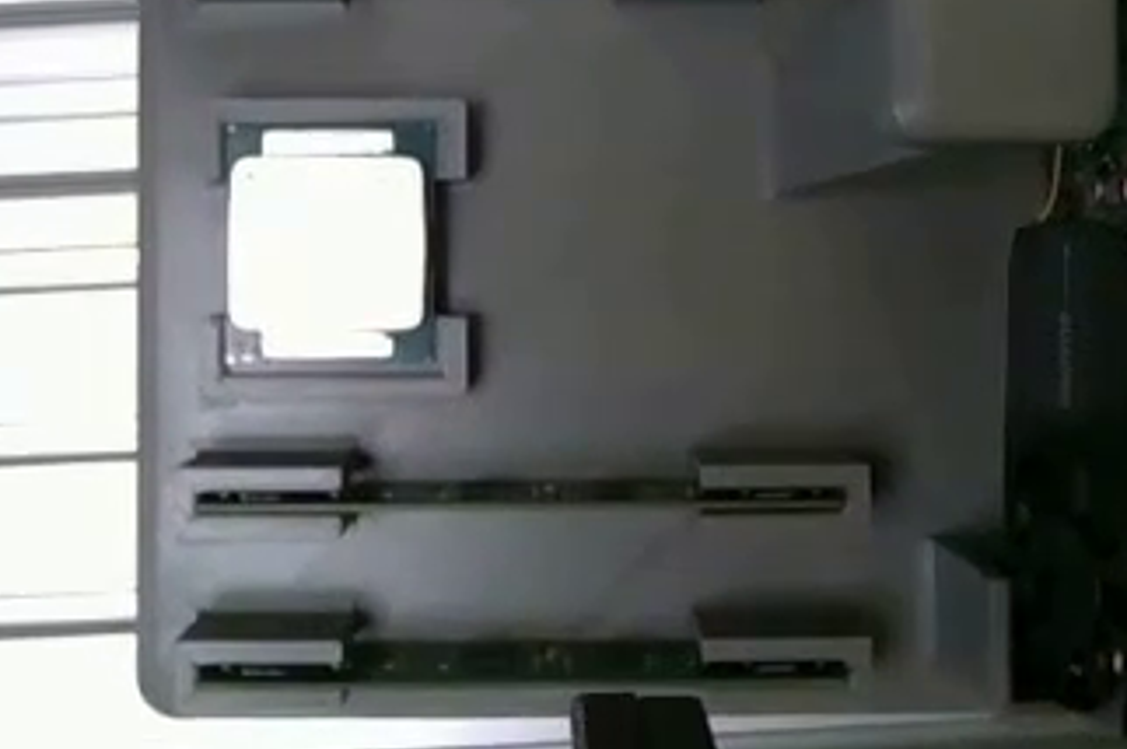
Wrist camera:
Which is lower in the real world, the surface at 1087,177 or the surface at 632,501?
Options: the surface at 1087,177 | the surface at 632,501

the surface at 632,501

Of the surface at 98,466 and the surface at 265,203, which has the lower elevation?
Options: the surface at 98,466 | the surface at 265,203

the surface at 98,466

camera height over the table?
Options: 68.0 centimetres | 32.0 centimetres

32.0 centimetres

